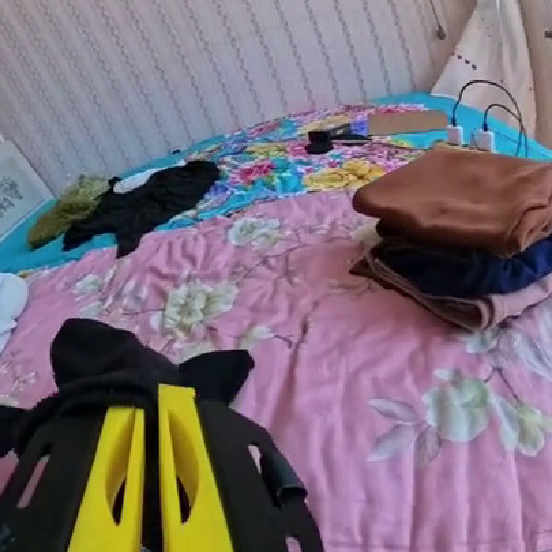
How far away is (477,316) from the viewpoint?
506 millimetres

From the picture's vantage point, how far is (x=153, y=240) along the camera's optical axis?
42.08 inches

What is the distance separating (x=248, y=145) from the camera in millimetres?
1755

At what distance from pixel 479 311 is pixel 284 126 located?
5.312ft

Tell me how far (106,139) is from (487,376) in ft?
7.671

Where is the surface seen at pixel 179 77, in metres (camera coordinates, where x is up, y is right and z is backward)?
(1.124, -0.451, -2.012)

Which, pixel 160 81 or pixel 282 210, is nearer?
pixel 282 210

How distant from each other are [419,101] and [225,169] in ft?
3.453

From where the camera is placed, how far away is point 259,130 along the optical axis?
6.590ft

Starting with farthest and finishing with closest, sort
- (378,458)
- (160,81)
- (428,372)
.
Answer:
(160,81) > (428,372) > (378,458)

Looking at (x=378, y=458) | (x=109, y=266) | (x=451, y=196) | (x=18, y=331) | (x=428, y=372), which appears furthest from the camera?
(x=109, y=266)

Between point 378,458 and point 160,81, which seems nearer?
point 378,458

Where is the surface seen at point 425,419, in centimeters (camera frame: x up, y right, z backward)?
(-15.2, 18.3, -42.4)

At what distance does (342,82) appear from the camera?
2013 mm

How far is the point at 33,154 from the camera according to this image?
2.188 m

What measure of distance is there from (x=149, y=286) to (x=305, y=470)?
605 millimetres

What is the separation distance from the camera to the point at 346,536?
322mm

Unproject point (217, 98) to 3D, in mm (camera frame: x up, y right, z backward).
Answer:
(993, -265, -2083)

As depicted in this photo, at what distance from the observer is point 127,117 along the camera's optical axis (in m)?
2.121

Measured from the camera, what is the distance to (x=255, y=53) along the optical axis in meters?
1.953

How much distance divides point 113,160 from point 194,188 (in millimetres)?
1220

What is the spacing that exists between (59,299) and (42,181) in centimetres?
177.2

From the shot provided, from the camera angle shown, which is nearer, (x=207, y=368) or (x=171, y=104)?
(x=207, y=368)
